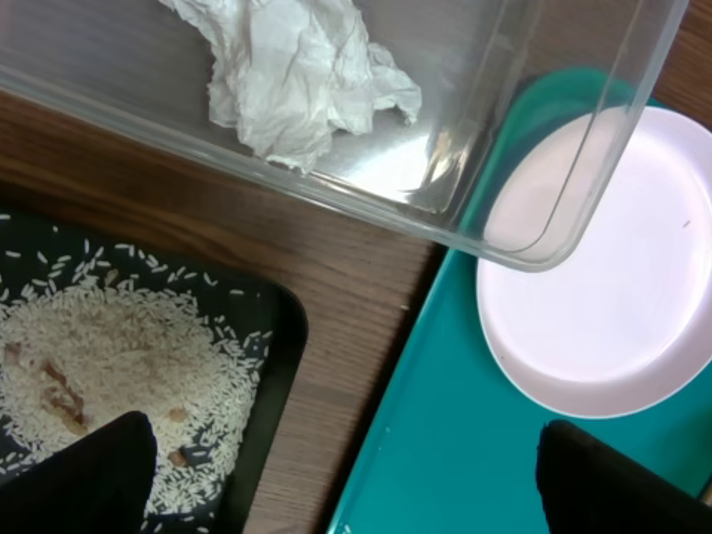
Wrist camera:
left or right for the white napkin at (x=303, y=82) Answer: left
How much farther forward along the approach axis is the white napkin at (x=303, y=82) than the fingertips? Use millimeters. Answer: 155
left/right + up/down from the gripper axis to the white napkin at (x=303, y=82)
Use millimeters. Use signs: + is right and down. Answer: [-19, -53]
